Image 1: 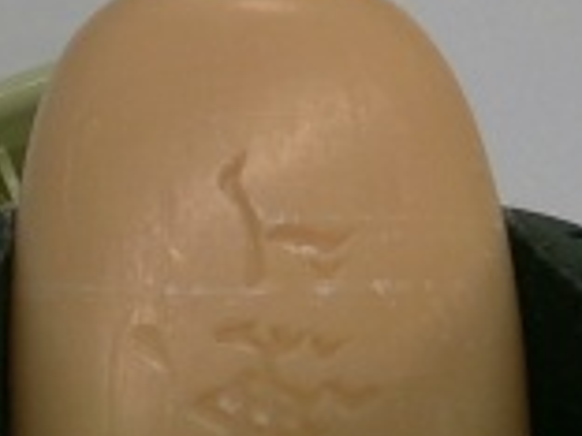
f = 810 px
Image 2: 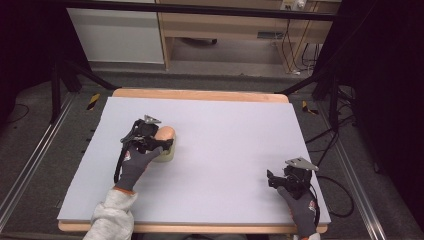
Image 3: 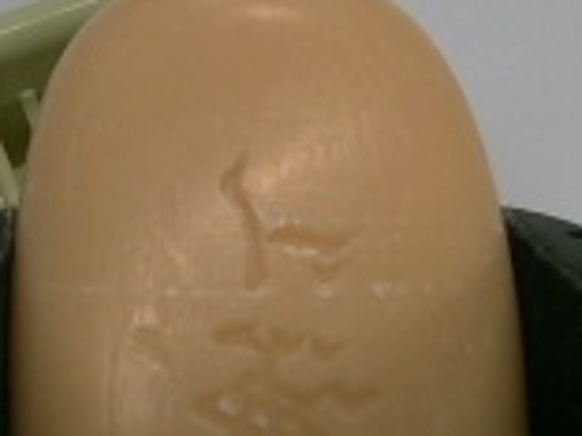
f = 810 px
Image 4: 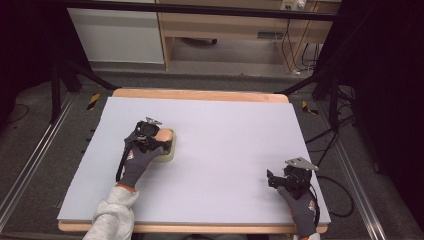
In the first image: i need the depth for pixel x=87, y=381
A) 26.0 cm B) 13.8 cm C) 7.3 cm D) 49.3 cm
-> C
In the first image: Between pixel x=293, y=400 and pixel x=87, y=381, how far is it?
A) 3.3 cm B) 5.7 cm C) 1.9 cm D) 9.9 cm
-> C
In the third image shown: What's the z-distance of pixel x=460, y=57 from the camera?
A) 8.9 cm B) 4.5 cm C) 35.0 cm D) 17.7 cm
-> D
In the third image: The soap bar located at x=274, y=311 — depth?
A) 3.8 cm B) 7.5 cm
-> B
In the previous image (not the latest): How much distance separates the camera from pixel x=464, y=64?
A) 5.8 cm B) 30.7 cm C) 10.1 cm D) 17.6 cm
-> D
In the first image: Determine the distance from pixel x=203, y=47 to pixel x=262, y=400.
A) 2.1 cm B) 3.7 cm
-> B
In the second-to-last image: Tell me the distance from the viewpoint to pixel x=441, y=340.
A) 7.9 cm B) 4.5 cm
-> A
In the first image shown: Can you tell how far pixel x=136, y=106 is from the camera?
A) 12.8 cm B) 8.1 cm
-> B
